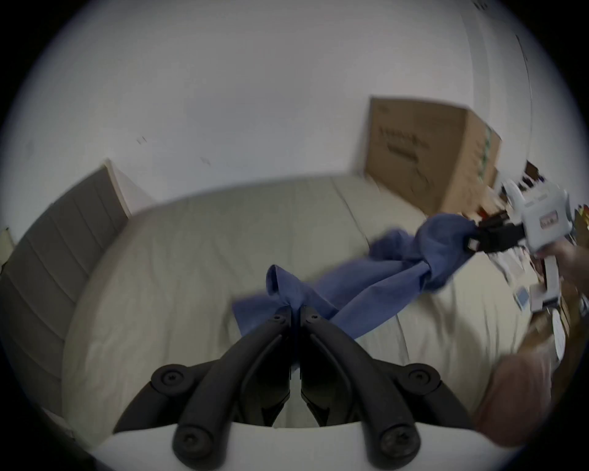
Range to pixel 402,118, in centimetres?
59.4 centimetres
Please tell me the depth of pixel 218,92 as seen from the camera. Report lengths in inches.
22.8 inches
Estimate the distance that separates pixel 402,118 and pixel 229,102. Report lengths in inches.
32.3 inches
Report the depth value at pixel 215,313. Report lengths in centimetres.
31.6 centimetres
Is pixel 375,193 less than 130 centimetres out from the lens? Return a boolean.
true
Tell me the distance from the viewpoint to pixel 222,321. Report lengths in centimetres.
30.2 centimetres
